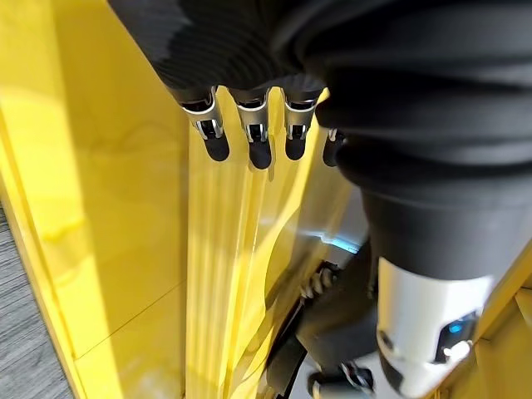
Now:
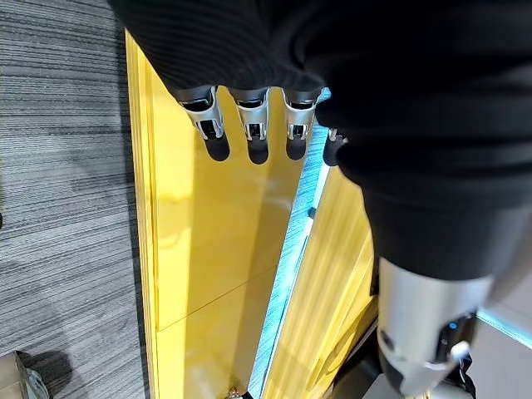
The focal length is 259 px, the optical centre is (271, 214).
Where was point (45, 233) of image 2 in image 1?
out of view
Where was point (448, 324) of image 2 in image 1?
on the gripper
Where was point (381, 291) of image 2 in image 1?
on the gripper
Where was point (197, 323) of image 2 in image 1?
[127, 340]
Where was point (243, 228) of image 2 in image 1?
[164, 224]
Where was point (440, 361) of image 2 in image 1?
on the gripper
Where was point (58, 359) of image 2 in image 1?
out of view
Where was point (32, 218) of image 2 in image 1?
out of view
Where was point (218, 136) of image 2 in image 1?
on the gripper
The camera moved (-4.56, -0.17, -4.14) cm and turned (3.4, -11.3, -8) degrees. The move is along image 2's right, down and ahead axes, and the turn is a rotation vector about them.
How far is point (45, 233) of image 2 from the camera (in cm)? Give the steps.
Same point in image 1: out of view, so can't triangulate
Estimated depth: about 46.2 cm
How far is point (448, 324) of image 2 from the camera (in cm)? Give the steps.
Same point in image 1: it moves with the camera, so can't triangulate
Estimated depth: about 6.9 cm
